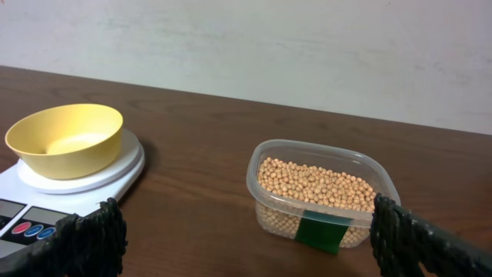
gripper line to the green label at <320, 234>, vertical (wrist cam) = 13.0 centimeters down.
the green label at <320, 234> depth along approach from the jaw tips = 12.5 centimeters.
lateral correction for the scale at <40, 199> = Left.
fingertips to the scale at <40, 199> along approach axis = 15.7 centimeters.
the green label at <320, 234> side-to-side offset from the gripper axis = 8.0 centimeters right.
